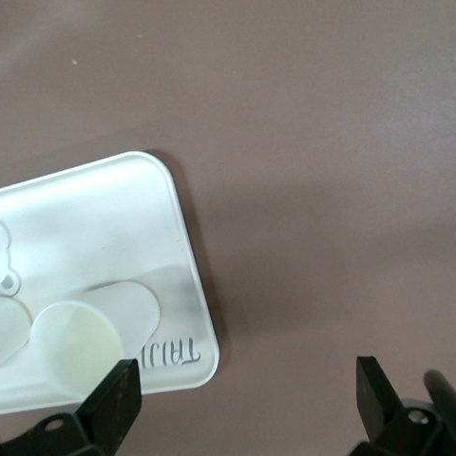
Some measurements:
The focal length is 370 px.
Tapping the cup @ (x=74, y=349) on its right edge sends it which way, away from the centre or toward the centre of the image?
(A) away from the centre
(B) toward the centre
A
Would nudging the camera leftward bring the cup @ (x=74, y=349) closer to the middle of the view?
(A) yes
(B) no
A
